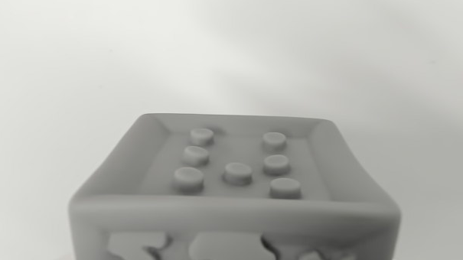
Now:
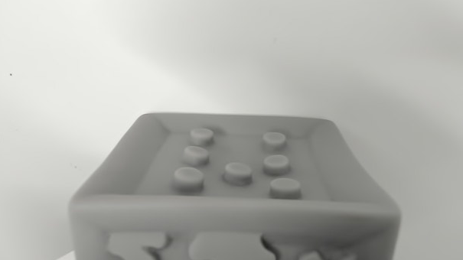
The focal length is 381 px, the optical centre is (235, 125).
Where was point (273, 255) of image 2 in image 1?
moved
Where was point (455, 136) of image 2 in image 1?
[354, 85]
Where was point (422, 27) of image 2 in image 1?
[333, 27]
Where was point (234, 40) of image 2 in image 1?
[236, 33]
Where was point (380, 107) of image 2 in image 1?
[313, 69]
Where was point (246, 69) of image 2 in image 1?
[242, 49]
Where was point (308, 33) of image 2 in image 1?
[274, 30]
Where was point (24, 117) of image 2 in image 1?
[124, 75]
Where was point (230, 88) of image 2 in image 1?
[234, 59]
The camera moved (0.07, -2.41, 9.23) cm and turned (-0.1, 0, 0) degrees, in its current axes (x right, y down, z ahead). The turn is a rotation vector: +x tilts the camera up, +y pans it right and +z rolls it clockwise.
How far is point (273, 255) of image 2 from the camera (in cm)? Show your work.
Same point in image 1: it moved, so can't triangulate
Depth ≈ 6.9 cm
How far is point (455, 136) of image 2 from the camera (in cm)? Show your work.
Same point in image 1: (354, 85)
Lens distortion: small
Without the rotation = (354, 85) rotated by (0.1, 0, 0) degrees = (354, 84)
Disparity in x = 354 - 455 = -101 px
Pixels from centre = 354 - 235 = 119 px
Depth = (focal length · move right - pixels from centre · move ahead) / disparity = (381 · 0.07 - 119 · 9.23) / (-101) = (26.67 - 1098.37) / (-101) = -1071.7 / (-101) = 10.6 cm
